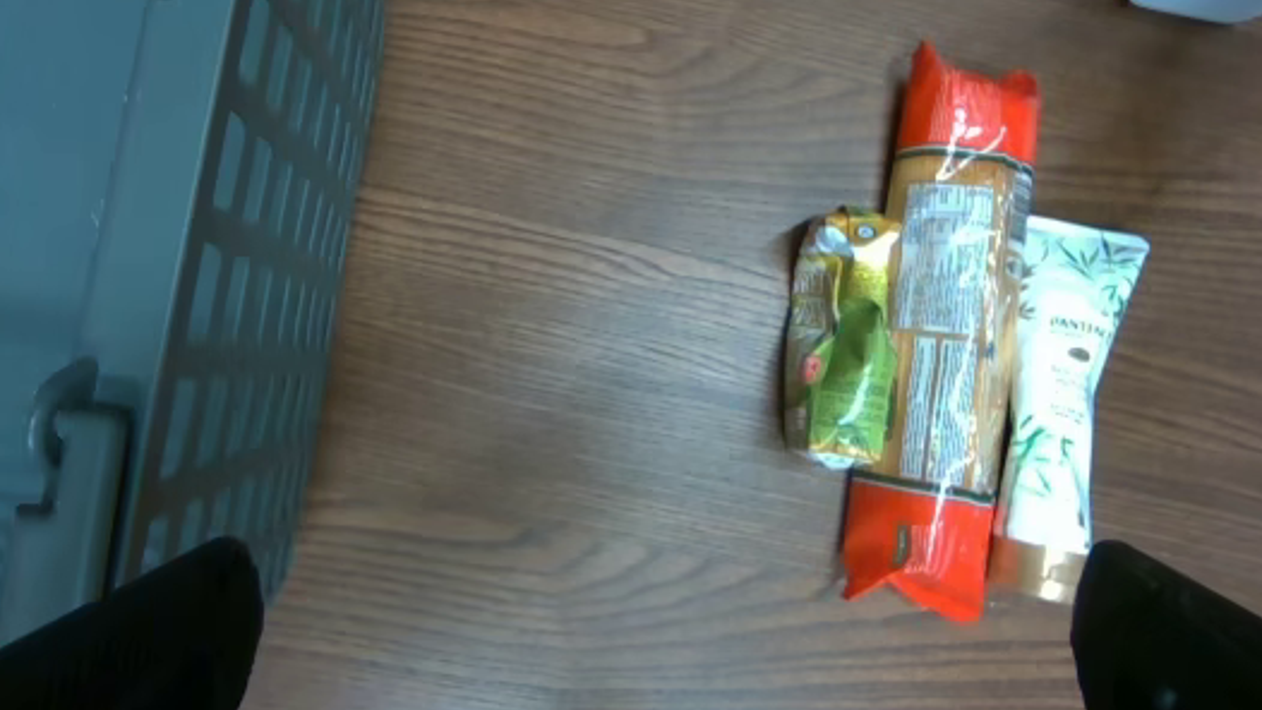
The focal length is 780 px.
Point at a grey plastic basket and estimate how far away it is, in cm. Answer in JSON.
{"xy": [197, 188], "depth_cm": 18.4}
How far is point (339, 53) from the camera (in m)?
0.32
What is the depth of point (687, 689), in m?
0.42
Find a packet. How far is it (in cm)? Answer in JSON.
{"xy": [840, 356], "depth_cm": 38.9}
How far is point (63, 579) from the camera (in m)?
0.15
